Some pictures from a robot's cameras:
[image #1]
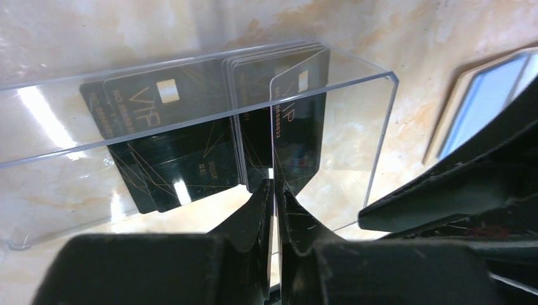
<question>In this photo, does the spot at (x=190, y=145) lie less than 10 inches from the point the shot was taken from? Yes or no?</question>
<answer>yes</answer>
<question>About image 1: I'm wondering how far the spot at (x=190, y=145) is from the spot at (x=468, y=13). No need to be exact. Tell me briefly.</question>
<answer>8 inches or so.</answer>
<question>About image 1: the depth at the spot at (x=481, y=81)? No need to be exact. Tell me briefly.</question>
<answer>The spot at (x=481, y=81) sits about 9 inches away.</answer>
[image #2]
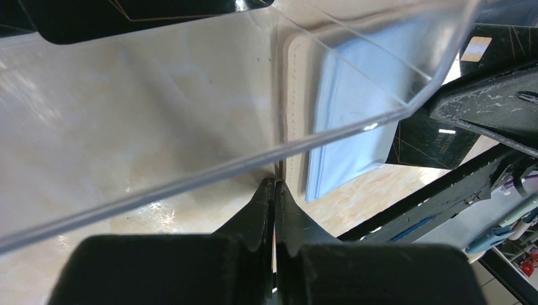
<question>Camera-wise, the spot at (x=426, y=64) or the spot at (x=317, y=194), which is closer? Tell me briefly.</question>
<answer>Pretty sure it's the spot at (x=426, y=64).</answer>
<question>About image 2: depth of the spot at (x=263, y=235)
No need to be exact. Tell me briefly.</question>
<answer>It's 3 inches away.</answer>
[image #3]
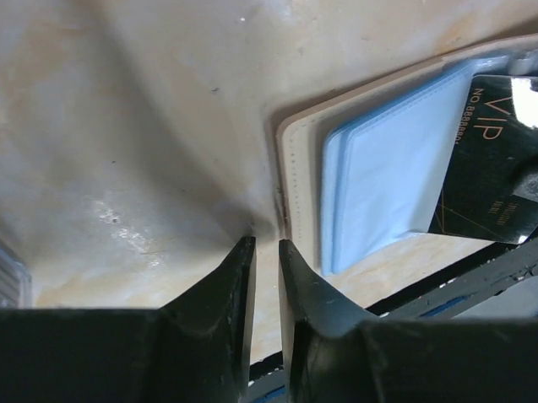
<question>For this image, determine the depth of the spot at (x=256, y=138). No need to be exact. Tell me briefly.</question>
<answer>Around 4 inches.</answer>
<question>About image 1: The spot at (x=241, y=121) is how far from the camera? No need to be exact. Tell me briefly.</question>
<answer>It's roughly 6 inches from the lens.</answer>
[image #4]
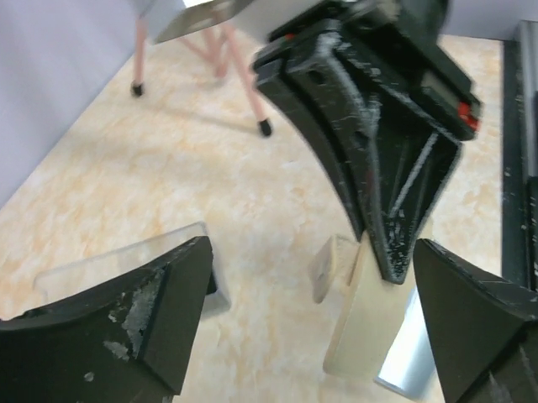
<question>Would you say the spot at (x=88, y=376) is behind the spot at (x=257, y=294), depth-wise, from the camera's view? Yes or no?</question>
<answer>no</answer>
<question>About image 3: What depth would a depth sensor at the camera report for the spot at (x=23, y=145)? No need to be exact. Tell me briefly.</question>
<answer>3 inches.</answer>
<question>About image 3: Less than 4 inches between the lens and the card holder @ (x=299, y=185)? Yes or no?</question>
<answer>no</answer>
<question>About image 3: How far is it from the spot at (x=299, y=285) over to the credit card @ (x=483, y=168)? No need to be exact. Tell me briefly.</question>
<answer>About 4 inches apart.</answer>
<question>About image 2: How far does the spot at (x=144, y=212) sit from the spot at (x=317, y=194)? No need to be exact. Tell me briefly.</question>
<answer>They're about 4 inches apart.</answer>
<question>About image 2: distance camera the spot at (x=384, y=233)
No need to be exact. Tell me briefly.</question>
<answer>Maybe 12 inches.</answer>
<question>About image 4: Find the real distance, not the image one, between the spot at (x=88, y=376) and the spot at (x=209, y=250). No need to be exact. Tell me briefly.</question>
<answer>Just about 3 inches.</answer>
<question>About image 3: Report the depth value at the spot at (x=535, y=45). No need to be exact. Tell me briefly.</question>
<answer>Its depth is about 5 inches.</answer>
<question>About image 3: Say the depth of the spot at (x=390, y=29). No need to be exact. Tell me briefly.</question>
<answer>That's 4 inches.</answer>
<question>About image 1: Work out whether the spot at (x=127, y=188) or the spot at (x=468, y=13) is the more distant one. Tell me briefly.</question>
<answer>The more distant is the spot at (x=468, y=13).</answer>
